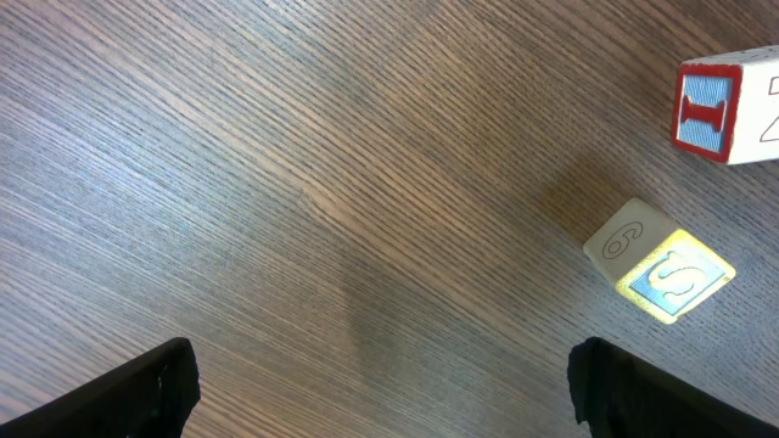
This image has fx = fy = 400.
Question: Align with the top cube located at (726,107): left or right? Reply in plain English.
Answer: From the hand's current position, the top cube located at (726,107) is to the right.

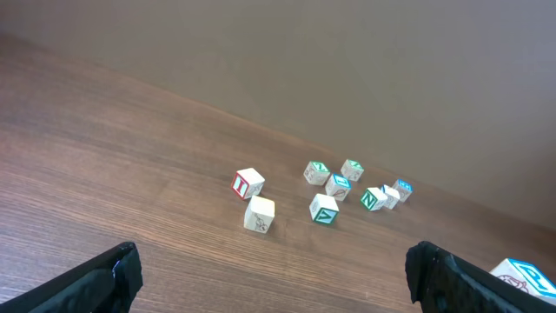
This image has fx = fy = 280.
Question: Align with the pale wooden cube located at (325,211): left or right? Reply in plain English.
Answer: From the hand's current position, the pale wooden cube located at (325,211) is to the right.

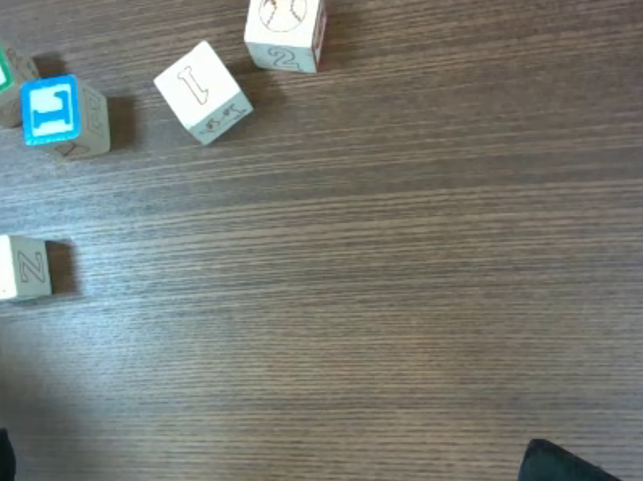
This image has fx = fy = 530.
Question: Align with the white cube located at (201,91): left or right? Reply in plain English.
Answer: From the hand's current position, the white cube located at (201,91) is to the left.

